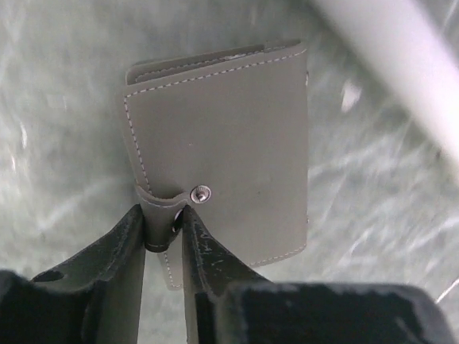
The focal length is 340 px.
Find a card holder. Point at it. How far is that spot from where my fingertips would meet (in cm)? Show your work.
Where the fingertips would meet: at (165, 213), depth ≈ 14.9 cm
Card holder: at (211, 110), depth ≈ 13.1 cm
Ahead = object depth − fingertip depth = 13.1 − 14.9 = -1.8 cm
Right of the fingertips ≈ 1.8 cm
Down from the fingertips ≈ -4.1 cm
Straight-line distance = √(ahead² + right² + down²) = √((-1.8)² + 1.8² + (-4.1)²) = 4.8 cm
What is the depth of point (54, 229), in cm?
15.8
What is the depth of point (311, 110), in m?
0.163
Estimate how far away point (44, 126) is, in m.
0.138
